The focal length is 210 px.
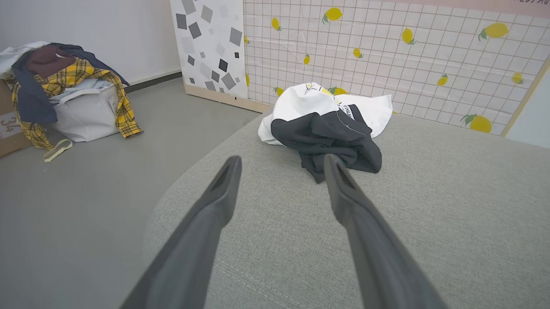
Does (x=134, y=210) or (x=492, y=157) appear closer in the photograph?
(x=492, y=157)

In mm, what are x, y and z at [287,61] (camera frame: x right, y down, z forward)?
(63, -430, 1065)

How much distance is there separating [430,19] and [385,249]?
3.308 feet

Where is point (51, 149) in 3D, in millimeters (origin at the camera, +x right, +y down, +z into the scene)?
(-1073, 18, 954)

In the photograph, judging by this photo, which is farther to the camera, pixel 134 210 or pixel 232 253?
pixel 134 210

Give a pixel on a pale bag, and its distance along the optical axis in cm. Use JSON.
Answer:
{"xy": [65, 99], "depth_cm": 84.7}

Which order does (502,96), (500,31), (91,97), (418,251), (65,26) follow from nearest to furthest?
(418,251), (500,31), (502,96), (91,97), (65,26)

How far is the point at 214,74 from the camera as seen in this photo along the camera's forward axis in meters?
1.30

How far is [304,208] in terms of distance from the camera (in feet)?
0.88

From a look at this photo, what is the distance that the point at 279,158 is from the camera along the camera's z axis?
1.146ft

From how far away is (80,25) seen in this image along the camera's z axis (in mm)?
1163

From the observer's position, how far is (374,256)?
5.8 centimetres

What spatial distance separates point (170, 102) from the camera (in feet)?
4.67

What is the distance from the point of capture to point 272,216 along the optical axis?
0.26 meters

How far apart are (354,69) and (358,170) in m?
0.77

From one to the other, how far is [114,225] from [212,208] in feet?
2.61

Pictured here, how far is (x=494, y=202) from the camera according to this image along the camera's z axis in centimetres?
26.2

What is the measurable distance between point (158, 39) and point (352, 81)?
4.819ft
